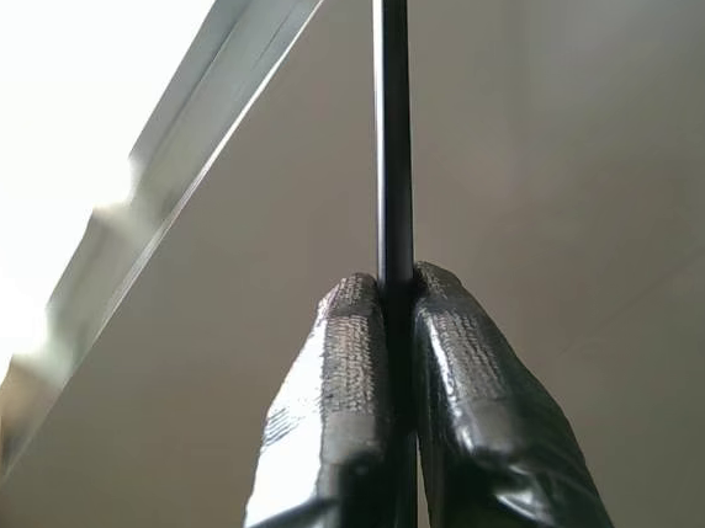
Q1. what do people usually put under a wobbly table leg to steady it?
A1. a folded bit of paper or cardboard

Q2. What's the z-distance of the surface at (478,6) from the camera?
A2. 22.2 centimeters

Q3. Guess how far the surface at (334,348) is from the lens.
A3. 6.8 centimeters

Q4. Is the surface at (526,159) more distant from the camera than 10 centimeters? Write 1 for yes and 0 for no.
A4. 1

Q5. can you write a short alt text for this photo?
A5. two shiny gripper fingers pinch a thin dark rod in front of a plain brownish-grey surface.

Q6. The stick at (392,112) is how far from the camera?
A6. 9.6 centimeters

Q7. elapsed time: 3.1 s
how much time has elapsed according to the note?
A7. the elapsed time is 3.1 s.

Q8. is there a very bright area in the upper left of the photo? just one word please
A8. yes

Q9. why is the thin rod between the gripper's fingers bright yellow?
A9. it's not yellow, it's black

